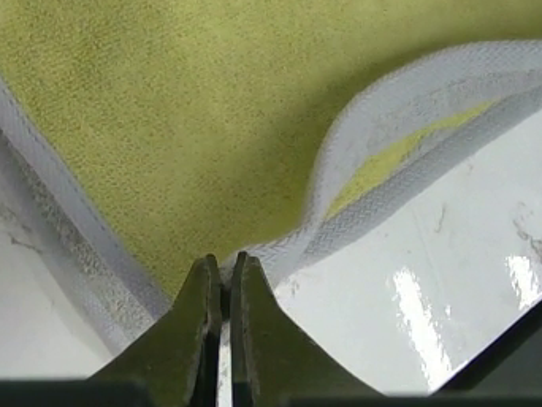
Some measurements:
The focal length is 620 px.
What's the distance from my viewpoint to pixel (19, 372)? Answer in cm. Approximately 20.2 centimeters
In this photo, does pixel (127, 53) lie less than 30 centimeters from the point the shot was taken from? Yes
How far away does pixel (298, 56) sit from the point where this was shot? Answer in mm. Approximately 231 millimeters
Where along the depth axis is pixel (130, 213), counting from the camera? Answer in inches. Approximately 8.0 inches
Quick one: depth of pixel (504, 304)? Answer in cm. Approximately 32.3 centimeters
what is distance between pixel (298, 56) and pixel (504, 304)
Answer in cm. Approximately 17.7 centimeters
